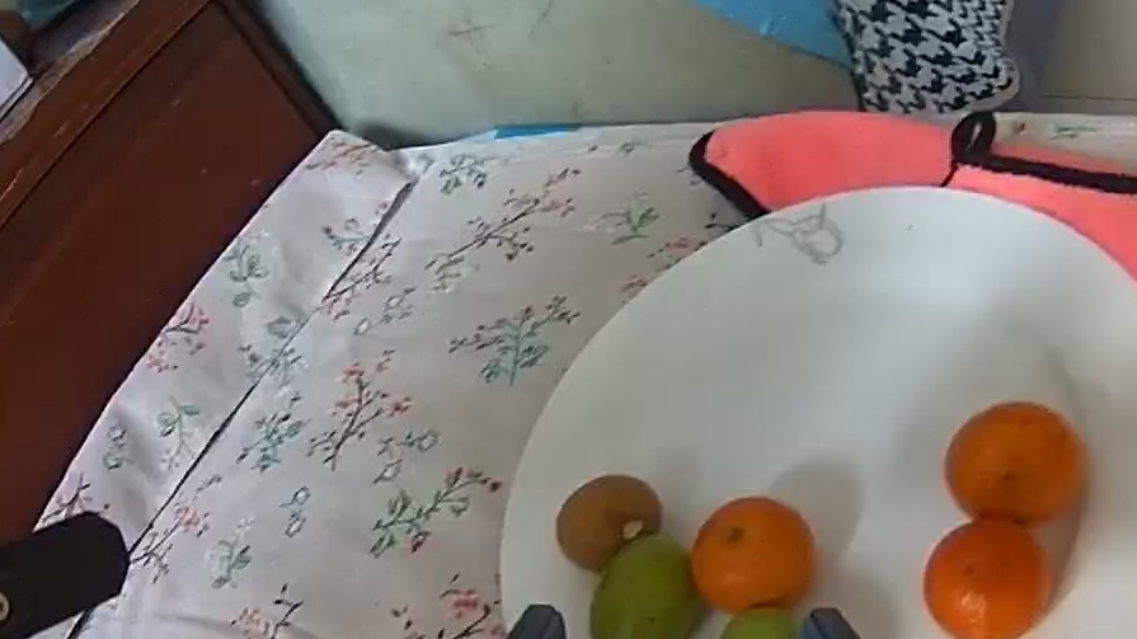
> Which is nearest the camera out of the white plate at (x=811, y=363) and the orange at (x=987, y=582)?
orange
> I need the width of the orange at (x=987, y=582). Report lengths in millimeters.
29
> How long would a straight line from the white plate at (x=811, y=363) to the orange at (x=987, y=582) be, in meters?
0.108
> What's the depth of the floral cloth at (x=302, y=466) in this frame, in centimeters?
37.7
